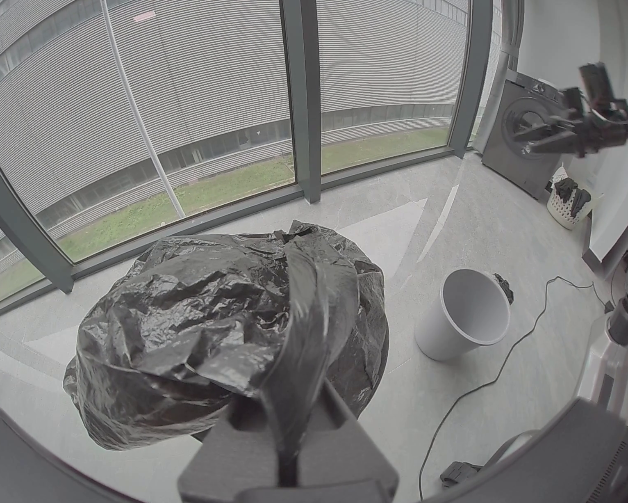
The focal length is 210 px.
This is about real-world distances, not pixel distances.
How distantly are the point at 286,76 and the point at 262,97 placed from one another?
0.133 m

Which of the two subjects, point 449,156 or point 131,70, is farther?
point 449,156

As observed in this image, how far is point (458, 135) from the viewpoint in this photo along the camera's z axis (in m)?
1.351

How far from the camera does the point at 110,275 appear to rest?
72.3 centimetres

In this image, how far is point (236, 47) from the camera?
52.2cm

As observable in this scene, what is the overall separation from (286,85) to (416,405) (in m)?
1.216

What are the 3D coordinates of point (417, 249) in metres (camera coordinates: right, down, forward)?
(0.446, -0.006, 0.884)

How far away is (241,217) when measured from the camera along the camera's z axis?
995 mm

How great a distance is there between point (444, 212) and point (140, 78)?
4.784 ft

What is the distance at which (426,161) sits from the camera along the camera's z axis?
1.355 metres

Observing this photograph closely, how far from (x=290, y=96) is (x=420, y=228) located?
32.61 inches

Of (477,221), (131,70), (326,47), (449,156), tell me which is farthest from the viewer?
(449,156)

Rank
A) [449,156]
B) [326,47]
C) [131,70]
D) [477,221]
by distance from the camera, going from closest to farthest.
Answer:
[131,70], [326,47], [477,221], [449,156]

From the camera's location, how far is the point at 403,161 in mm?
1249

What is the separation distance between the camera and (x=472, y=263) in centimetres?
84.7

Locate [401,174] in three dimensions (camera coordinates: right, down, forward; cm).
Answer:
(54.8, -46.4, 123.2)

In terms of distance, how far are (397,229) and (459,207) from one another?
481 millimetres

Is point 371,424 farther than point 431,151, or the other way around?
point 431,151

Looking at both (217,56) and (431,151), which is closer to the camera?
(217,56)

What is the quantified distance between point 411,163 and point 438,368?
3.925 feet

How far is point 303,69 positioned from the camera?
633 mm

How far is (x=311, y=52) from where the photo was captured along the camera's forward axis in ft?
1.931

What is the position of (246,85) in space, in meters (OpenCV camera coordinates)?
(-0.240, -0.633, 0.642)
